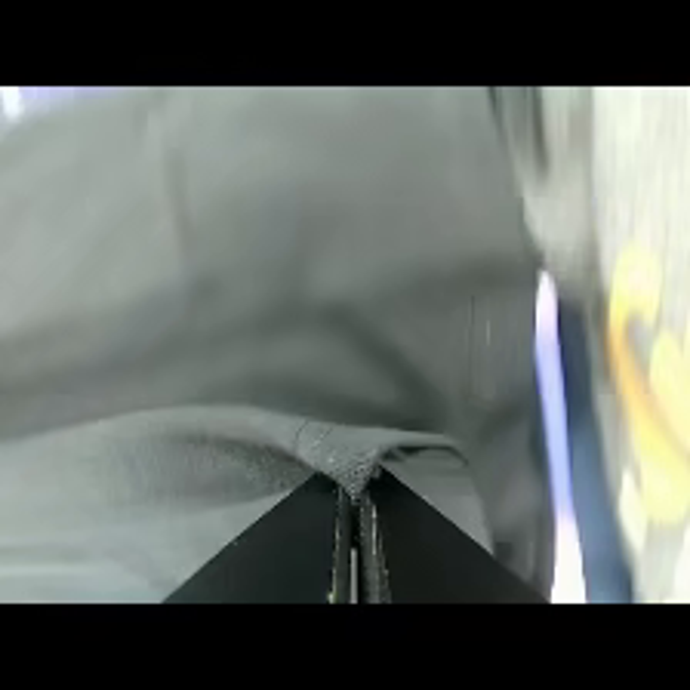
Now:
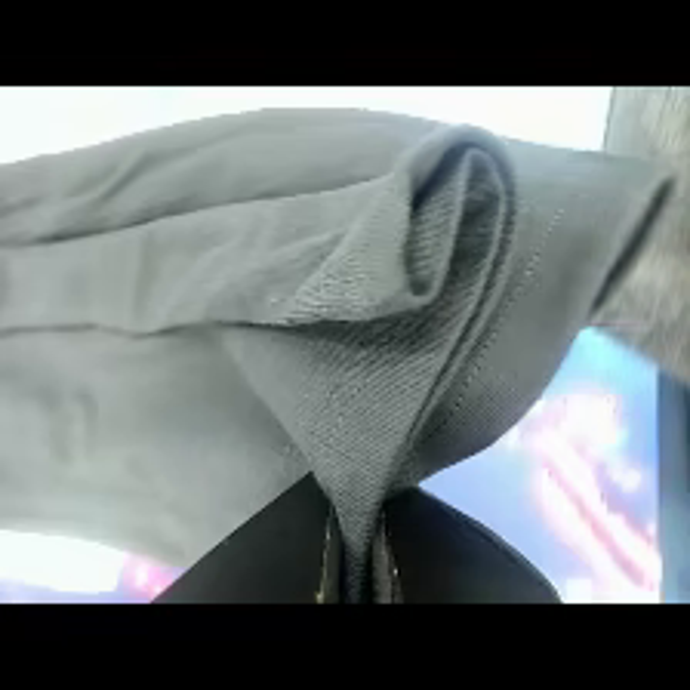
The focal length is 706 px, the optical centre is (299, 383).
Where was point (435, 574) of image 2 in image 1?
on the gripper
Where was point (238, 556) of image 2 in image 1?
on the gripper
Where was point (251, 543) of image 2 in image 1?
on the gripper
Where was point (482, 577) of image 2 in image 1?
on the gripper
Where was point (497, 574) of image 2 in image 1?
on the gripper
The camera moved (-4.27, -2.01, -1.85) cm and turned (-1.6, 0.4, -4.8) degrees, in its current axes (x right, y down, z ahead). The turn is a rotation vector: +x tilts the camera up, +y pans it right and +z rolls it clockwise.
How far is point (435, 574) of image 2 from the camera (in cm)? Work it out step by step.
Same point in image 1: it moves with the camera, so can't triangulate
Estimated depth ≈ 11.3 cm
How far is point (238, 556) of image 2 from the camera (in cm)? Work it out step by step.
Same point in image 1: it moves with the camera, so can't triangulate
Estimated depth ≈ 11.8 cm
